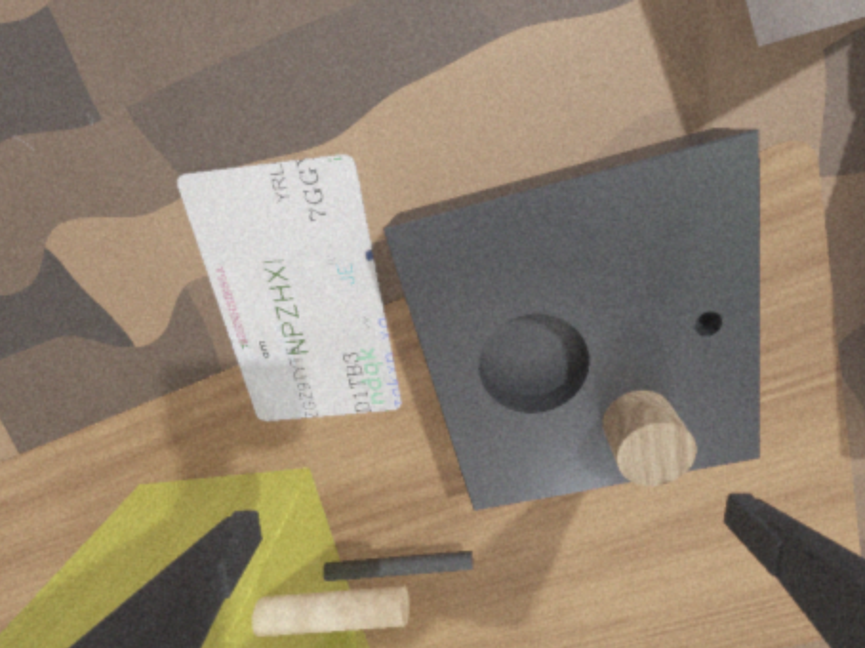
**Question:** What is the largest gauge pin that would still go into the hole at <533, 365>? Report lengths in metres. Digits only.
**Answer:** 0.03

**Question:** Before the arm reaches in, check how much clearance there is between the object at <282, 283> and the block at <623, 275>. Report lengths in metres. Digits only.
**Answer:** 0.01

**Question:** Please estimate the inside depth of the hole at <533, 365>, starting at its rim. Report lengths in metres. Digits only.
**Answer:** 0.01

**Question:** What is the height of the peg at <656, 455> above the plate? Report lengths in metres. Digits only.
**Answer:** 0.02

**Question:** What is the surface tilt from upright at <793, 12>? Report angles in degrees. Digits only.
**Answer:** 0

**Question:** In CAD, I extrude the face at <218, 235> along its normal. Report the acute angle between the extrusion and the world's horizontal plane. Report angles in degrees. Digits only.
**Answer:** 90

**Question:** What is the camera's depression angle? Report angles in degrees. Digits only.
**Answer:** 68

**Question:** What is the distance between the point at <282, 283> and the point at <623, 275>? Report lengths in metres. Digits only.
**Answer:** 0.11

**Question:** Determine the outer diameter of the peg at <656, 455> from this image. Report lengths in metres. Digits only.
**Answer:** 0.02

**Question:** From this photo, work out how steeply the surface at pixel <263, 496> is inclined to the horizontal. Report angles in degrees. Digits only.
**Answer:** 90

